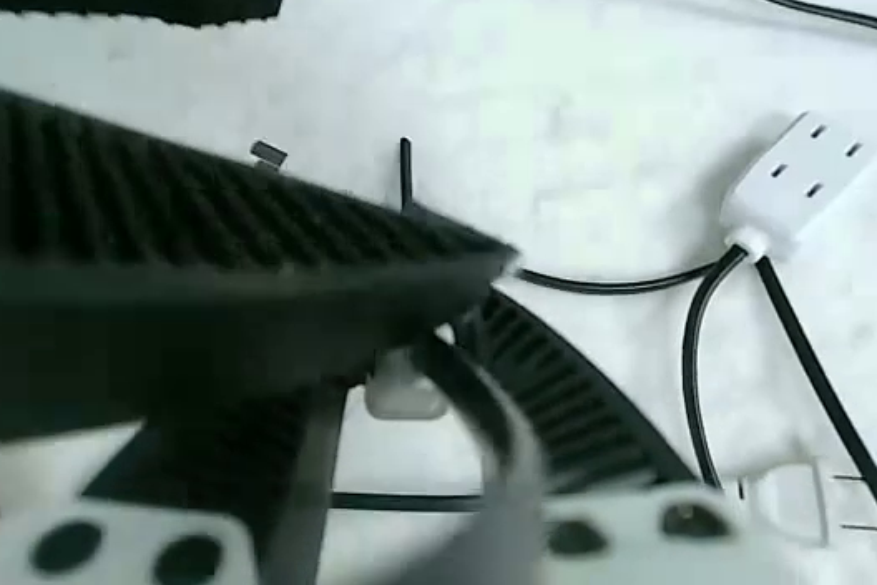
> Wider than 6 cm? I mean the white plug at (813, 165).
nope
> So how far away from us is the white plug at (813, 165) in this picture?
0.236 m or so.
